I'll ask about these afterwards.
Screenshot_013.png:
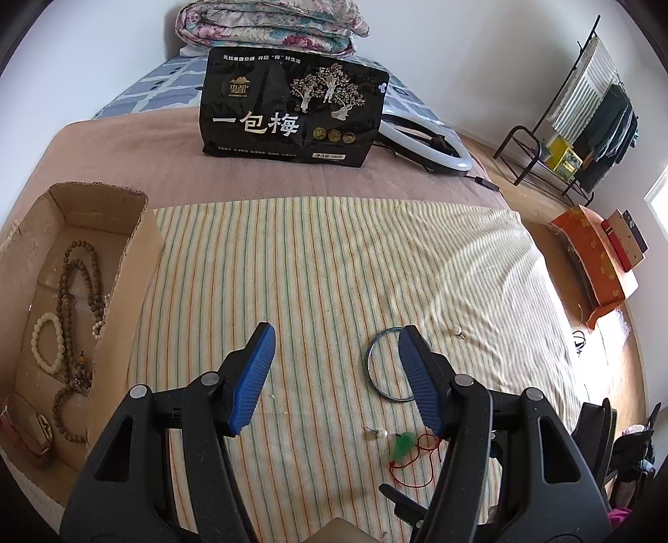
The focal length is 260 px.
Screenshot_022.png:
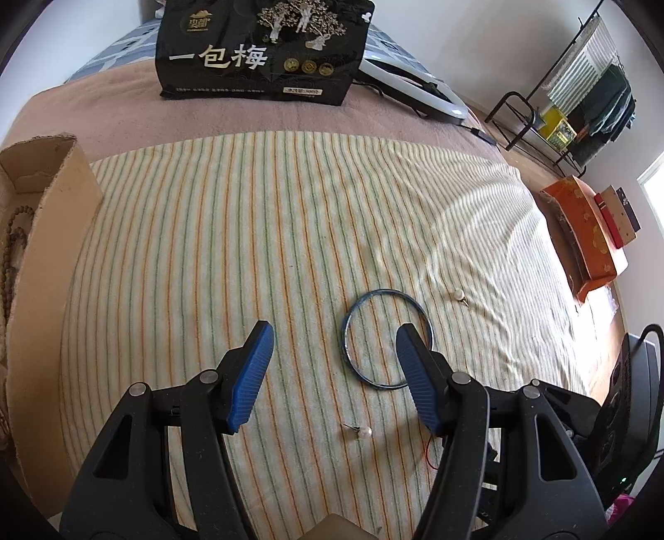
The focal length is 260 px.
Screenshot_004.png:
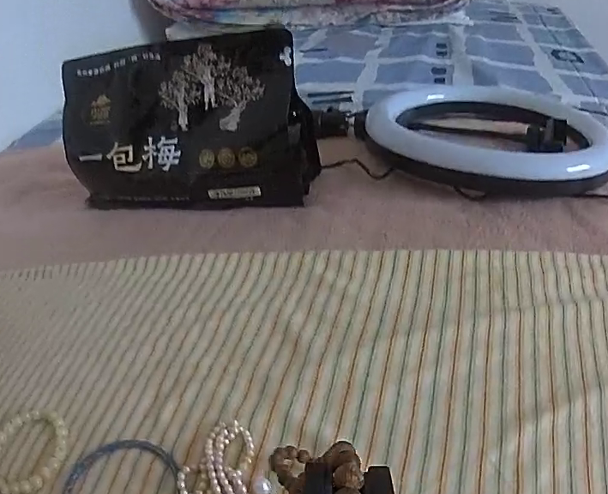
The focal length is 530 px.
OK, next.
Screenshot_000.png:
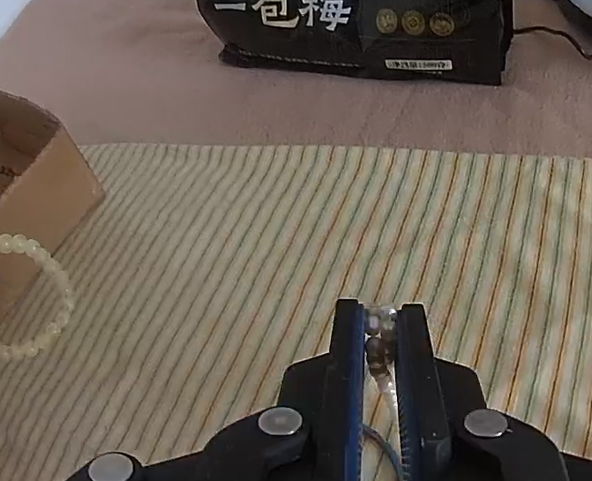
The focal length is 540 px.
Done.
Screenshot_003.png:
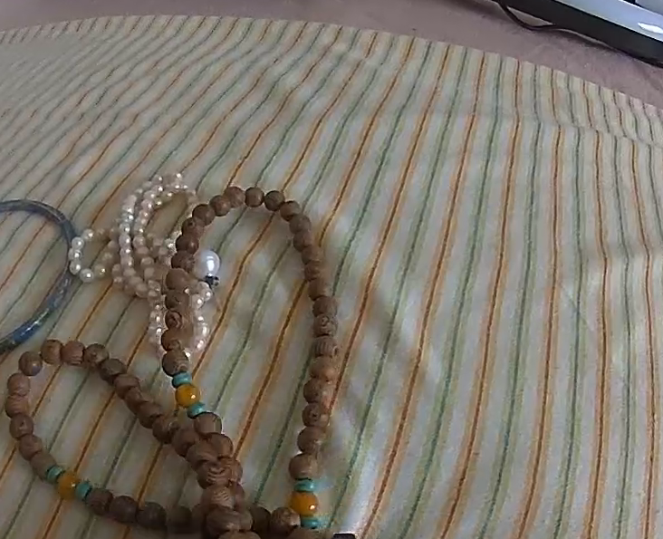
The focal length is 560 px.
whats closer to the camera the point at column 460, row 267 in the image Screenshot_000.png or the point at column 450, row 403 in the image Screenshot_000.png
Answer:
Between the point at column 450, row 403 in the image Screenshot_000.png and the point at column 460, row 267 in the image Screenshot_000.png, the nearer to the camera turns out to be the point at column 450, row 403 in the image Screenshot_000.png.
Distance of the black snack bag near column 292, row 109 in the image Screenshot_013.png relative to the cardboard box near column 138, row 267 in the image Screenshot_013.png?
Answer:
The segment joining the cardboard box near column 138, row 267 in the image Screenshot_013.png and the black snack bag near column 292, row 109 in the image Screenshot_013.png has a length of 25 cm.
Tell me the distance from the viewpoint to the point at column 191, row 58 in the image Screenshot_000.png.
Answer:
Measured from the camera, the point at column 191, row 58 in the image Screenshot_000.png is 46 cm away.
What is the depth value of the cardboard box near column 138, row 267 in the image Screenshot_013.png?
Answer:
The distance from the camera to the cardboard box near column 138, row 267 in the image Screenshot_013.png is 16 cm.
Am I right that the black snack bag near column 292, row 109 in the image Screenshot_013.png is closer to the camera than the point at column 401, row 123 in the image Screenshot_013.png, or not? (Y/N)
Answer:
Y
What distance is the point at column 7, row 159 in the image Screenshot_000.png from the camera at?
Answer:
The scene depth at the point at column 7, row 159 in the image Screenshot_000.png is 42 cm.
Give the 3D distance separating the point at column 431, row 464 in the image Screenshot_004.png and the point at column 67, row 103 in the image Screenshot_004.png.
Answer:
In the real scene, the point at column 431, row 464 in the image Screenshot_004.png and the point at column 67, row 103 in the image Screenshot_004.png are separated by 45 cm, point to point.
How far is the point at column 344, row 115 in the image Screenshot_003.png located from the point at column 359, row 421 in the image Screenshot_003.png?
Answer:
Going straight from the point at column 344, row 115 in the image Screenshot_003.png to the point at column 359, row 421 in the image Screenshot_003.png covers 13 cm.
